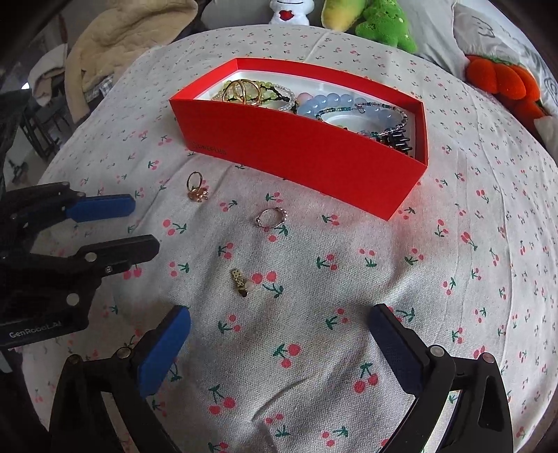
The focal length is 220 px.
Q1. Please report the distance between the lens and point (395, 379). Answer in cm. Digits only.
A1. 9

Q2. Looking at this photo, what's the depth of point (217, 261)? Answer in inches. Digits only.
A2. 5

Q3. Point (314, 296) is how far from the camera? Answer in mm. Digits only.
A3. 114

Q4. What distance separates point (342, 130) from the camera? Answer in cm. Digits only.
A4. 9

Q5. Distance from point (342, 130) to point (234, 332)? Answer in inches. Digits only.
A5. 5

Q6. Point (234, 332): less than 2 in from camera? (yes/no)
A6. No.

